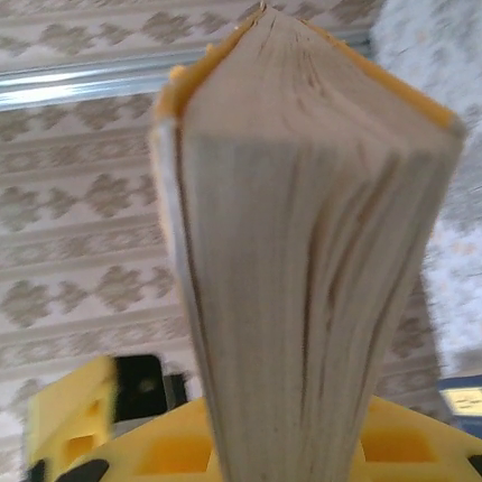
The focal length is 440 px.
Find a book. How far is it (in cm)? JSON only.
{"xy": [304, 166], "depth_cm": 4.4}
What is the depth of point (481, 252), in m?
0.449
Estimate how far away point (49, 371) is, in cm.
61.4
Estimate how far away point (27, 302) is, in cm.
62.6
